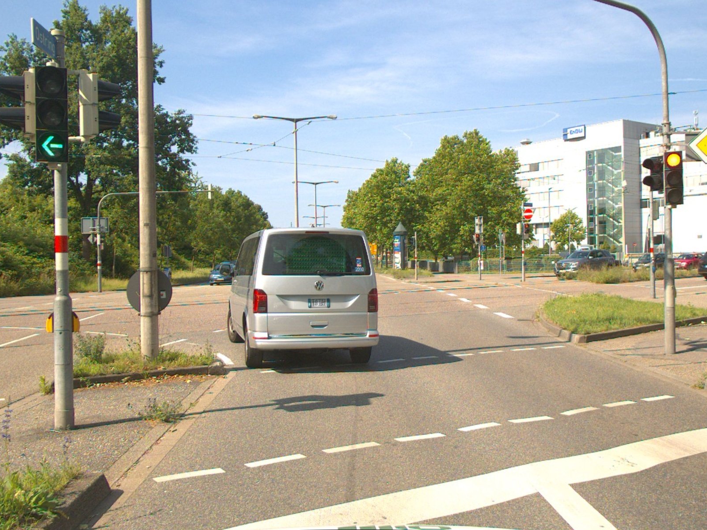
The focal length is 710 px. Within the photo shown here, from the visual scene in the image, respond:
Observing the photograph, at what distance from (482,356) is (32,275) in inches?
1325

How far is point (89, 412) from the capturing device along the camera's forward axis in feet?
23.9

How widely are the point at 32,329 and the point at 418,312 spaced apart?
1007 cm

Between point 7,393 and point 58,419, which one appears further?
point 7,393

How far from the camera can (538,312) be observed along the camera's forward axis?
18.7 metres

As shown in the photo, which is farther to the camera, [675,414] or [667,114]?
[667,114]

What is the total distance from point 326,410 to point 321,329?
7.29ft

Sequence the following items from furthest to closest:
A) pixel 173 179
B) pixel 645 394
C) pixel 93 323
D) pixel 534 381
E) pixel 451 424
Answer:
pixel 173 179 > pixel 93 323 > pixel 534 381 > pixel 645 394 > pixel 451 424

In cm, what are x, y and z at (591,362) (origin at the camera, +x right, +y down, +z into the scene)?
(364, 143, 1093)

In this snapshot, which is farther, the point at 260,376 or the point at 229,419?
the point at 260,376

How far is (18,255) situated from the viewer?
40.4 m

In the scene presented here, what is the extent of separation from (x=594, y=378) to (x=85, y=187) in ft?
191

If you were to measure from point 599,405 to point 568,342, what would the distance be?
228 inches

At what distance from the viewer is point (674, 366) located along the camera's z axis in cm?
1033

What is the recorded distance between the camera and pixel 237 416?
7.09 meters

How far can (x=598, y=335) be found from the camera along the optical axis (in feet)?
44.2

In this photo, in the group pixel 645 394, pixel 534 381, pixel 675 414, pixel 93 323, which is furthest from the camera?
pixel 93 323

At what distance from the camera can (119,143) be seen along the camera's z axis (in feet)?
185

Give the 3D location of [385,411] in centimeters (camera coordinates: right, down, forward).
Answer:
(32, 143, 730)

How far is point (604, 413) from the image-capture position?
23.9 feet

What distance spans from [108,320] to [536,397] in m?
14.1

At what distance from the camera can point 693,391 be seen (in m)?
8.57

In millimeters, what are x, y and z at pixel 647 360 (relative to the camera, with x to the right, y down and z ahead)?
(4534, 1404, 10997)
